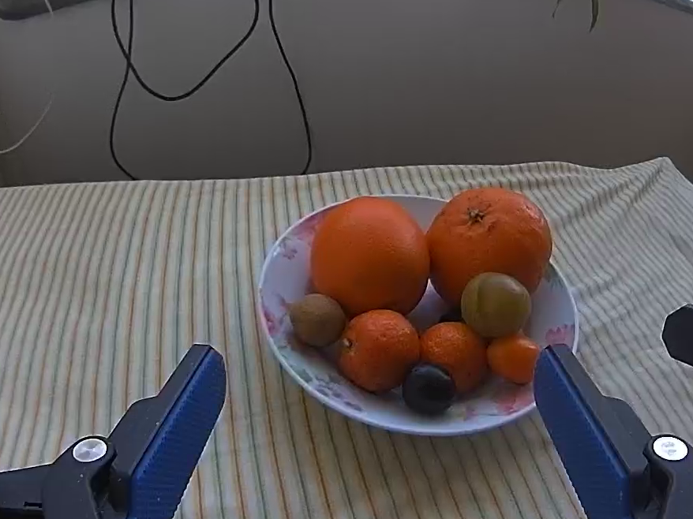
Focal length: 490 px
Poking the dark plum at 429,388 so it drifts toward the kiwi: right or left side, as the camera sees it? right
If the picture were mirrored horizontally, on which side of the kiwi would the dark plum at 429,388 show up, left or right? left
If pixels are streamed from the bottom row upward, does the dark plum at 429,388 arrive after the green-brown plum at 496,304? no
